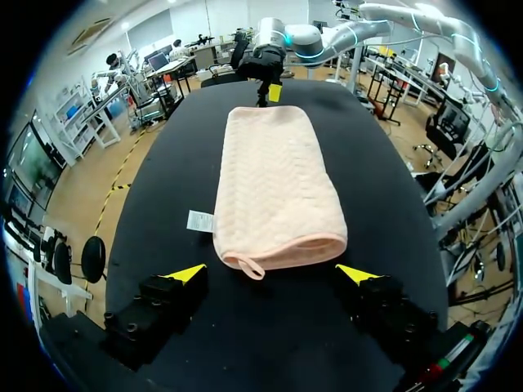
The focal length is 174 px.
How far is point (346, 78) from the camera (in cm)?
234.3
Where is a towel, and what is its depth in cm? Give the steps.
Pixel: (278, 180)
Opposite edges: (216, 202), (326, 171)
Size in the image = sqrt((326 - 216)**2 + (202 - 171)**2) = 114 px
Real size ~ 17.3 cm
Depth = focal length * real size / size in the image = 174 * 17.3 / 114 = 26.4 cm
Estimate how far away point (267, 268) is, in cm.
21.9
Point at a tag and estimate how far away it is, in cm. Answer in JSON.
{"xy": [199, 221], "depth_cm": 24.1}
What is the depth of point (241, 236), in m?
0.215
